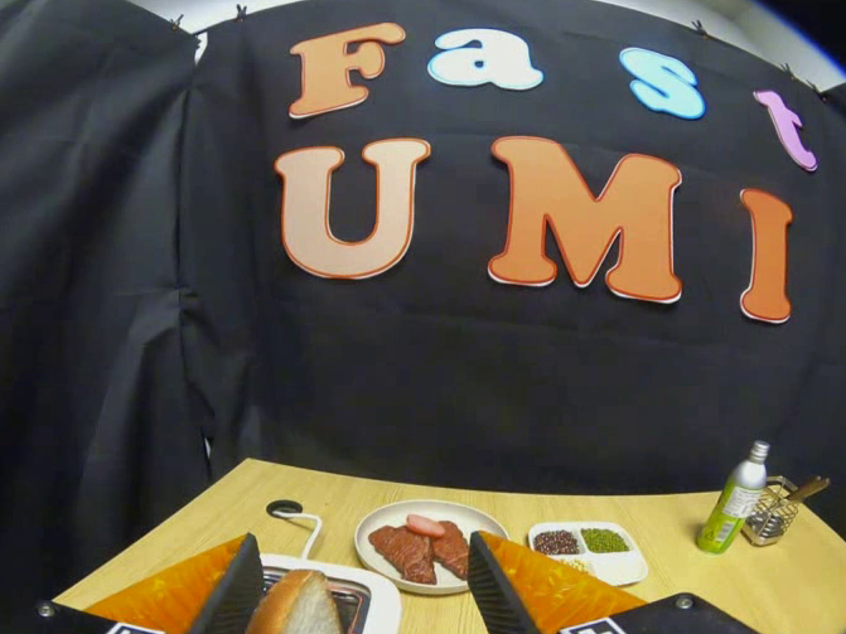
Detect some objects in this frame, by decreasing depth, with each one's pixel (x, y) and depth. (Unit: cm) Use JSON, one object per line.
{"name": "orange letter", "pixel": [308, 240], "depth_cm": 81.5}
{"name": "orange letter", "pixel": [636, 203], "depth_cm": 56.9}
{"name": "white round plate", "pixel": [469, 519], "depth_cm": 56.6}
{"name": "brown meat steak", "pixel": [451, 550], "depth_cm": 48.4}
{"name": "brown meat steak", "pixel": [410, 552], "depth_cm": 46.5}
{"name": "white divided dish", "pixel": [629, 567], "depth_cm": 41.2}

